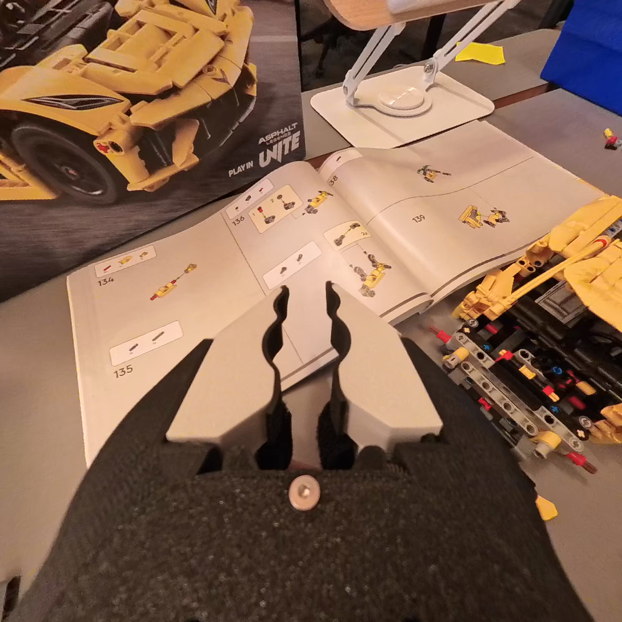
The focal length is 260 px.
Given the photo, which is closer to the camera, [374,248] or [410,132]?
[374,248]

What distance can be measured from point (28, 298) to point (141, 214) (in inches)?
4.81

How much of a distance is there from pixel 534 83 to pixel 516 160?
8.51 inches

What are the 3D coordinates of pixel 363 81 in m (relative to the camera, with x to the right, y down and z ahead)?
(0.081, -0.353, 0.401)

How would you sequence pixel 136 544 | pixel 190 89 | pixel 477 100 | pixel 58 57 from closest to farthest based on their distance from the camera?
1. pixel 136 544
2. pixel 58 57
3. pixel 190 89
4. pixel 477 100

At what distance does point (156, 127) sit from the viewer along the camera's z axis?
212mm

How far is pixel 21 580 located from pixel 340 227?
11.78 inches

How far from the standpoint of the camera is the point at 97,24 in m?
0.161

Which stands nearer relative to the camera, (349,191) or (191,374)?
(191,374)

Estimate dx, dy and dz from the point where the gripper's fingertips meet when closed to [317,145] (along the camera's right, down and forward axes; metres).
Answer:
(0.008, -0.197, 0.182)

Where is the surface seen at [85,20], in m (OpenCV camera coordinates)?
(-0.136, -0.174, 0.157)

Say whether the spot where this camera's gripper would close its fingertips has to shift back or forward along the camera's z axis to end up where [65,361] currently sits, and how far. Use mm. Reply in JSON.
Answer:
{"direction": "forward", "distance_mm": 52}

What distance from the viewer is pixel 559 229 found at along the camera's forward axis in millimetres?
199

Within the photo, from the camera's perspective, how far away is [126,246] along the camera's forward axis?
25.9 centimetres

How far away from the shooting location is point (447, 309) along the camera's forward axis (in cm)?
22.1

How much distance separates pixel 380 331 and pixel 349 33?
2.723 m

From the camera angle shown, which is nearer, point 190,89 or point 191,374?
point 191,374

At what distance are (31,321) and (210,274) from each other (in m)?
0.153

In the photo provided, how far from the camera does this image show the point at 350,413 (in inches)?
2.76

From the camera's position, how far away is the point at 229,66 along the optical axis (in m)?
0.213

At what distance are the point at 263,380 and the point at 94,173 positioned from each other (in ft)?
0.794

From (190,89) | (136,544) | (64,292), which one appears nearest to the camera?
(136,544)

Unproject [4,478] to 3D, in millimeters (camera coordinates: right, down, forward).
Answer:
(-198, 108, 169)

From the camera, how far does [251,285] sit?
0.747ft

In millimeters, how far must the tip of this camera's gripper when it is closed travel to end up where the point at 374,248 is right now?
87

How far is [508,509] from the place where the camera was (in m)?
0.051

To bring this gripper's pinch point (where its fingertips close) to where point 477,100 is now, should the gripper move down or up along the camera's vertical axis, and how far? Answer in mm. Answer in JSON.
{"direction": "up", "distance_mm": 286}
